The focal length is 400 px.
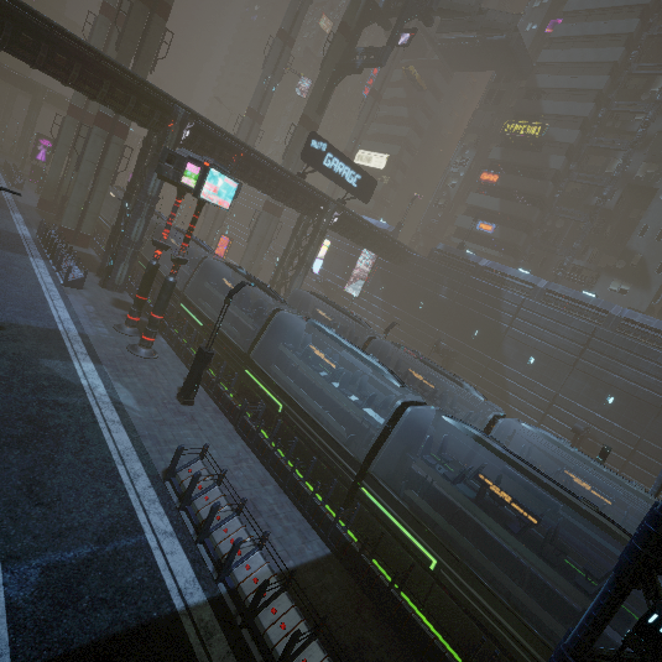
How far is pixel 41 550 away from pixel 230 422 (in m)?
8.55

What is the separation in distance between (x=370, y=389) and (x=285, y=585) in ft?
46.9

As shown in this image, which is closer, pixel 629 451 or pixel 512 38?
pixel 629 451

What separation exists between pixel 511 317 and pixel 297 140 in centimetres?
2670

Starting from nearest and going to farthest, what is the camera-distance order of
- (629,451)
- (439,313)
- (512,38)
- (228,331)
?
(228,331), (629,451), (439,313), (512,38)

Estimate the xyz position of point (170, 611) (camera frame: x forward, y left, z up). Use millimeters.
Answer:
(8477, 3395, -5940)

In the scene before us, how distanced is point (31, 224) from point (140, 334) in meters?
19.7

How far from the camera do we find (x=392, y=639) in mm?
10241

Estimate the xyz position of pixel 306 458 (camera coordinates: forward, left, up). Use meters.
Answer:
(15.70, 0.97, -5.04)

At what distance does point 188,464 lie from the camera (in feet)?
40.0

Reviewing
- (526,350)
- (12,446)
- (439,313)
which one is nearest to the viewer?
(12,446)

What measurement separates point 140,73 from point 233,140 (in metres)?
10.3

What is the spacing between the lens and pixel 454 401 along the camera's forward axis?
68.6 feet

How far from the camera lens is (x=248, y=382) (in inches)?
743

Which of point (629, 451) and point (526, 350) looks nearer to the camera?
point (629, 451)

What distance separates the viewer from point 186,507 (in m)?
11.2

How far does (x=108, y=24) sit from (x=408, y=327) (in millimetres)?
39098

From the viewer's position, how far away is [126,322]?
20.7 metres

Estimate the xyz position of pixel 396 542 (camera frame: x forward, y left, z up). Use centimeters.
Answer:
(1249, -208, -668)

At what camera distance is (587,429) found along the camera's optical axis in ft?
92.9

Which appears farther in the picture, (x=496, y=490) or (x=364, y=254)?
(x=364, y=254)

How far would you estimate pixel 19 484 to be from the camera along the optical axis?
32.0 ft

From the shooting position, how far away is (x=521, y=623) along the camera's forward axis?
389 inches
